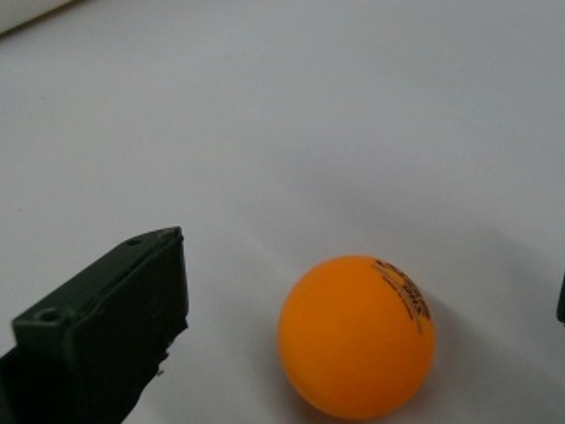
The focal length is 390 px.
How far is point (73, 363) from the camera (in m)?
0.055
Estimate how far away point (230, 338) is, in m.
0.120
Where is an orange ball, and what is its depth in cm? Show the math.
Location: (355, 331)
Opposite edges: (278, 337), (433, 337)
Apparent size = 433 - 278 = 155 px
Physical size: about 3.7 cm
Depth = focal length * physical size / apparent size = 390 * 3.7 / 155 = 9.3 cm
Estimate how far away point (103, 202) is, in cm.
15.6
